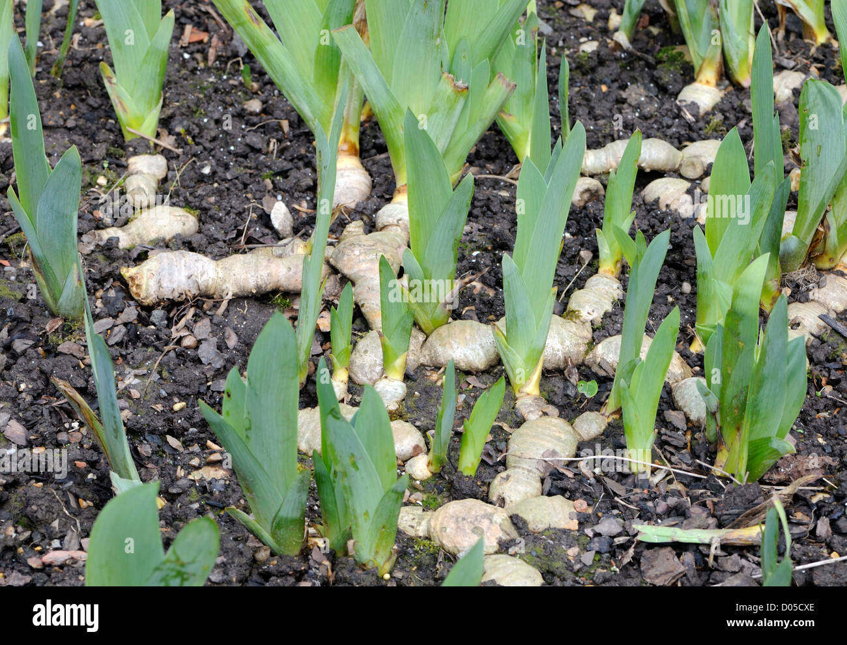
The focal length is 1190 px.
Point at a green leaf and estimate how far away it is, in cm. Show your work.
Location: (266, 435)
Edge pixels: (271, 316), (274, 550)
Size in the image = √((274 − 271)² + (550 − 316)²) = 234 px
True size ≈ 14.7 cm
Depth = focal length × true size ÷ size in the image = 1190 × 14.7 ÷ 234 = 74.8 cm
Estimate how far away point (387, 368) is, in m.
0.96
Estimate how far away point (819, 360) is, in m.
0.96
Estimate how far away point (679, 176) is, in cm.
115.7
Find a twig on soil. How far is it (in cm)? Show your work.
Location: (631, 461)
Edge pixels: (505, 453), (707, 475)
Size in the image = √((707 − 505)² + (475 − 453)²) = 203 px
True size ≈ 14.7 cm
Depth = focal length × true size ÷ size in the image = 1190 × 14.7 ÷ 203 = 86.2 cm
